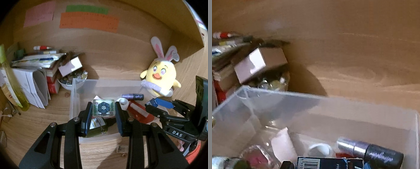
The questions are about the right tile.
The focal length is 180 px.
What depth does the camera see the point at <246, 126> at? approx. 11.1 inches
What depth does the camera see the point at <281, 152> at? approx. 9.2 inches
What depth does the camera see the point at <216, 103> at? approx. 12.9 inches
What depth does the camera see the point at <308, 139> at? approx. 10.5 inches
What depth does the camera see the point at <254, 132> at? approx. 11.5 inches
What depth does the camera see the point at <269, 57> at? approx. 12.3 inches
